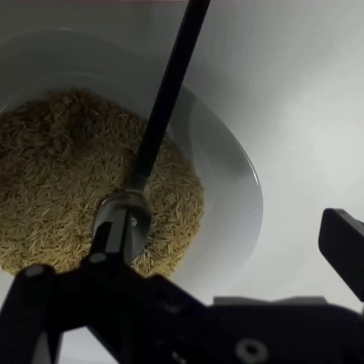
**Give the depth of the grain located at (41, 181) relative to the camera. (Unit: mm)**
249 millimetres.

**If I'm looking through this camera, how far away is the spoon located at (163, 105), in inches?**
8.3 inches.

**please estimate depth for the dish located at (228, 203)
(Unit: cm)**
26.7 centimetres.

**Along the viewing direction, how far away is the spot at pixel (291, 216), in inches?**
11.1 inches.

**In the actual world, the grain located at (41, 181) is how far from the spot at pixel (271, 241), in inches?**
7.0 inches.

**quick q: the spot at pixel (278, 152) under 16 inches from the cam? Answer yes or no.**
Yes.

